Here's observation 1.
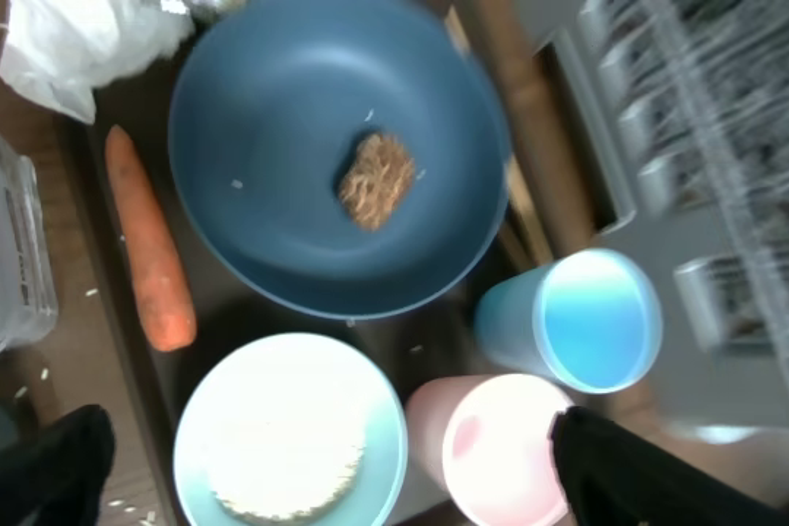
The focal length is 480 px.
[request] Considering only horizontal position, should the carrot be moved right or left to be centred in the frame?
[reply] right
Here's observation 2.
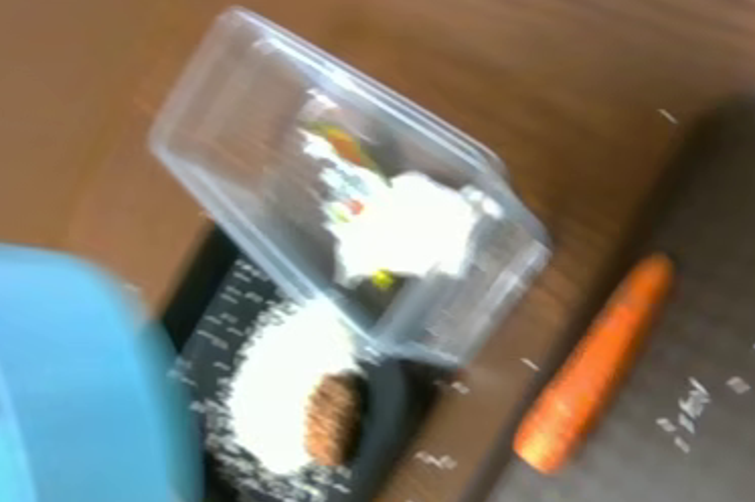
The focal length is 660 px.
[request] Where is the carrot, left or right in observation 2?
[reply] right
